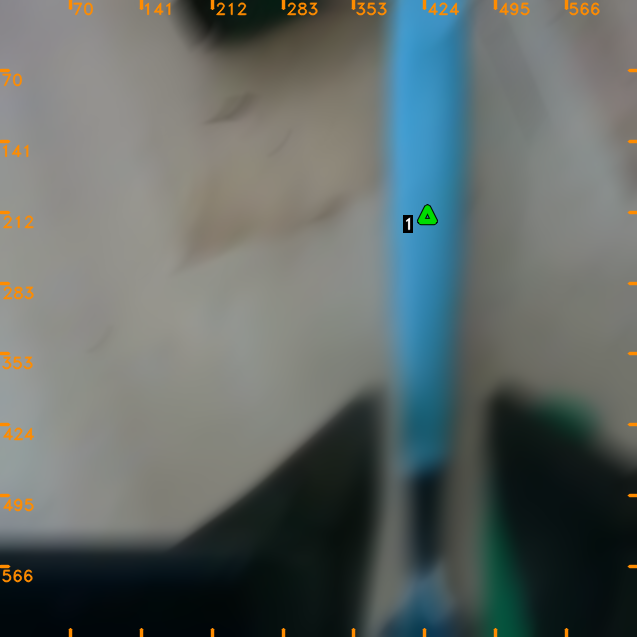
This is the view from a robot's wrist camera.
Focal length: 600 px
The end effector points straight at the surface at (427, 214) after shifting 0 cm to the left and 3 cm up.
